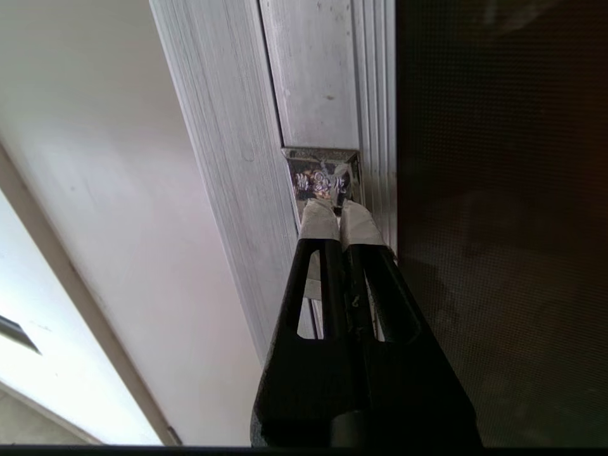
For the log: distance between pixel <195, 207> and pixel <149, 154> in millimeters? Format: JSON -> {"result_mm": 83}
For the log: distance between pixel <47, 185> and pixel <44, 82> in millimeters? Format: JSON -> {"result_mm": 209}
For the log: distance between pixel <97, 95> and pixel <106, 401> in millimeters? Format: JSON -> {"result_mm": 976}
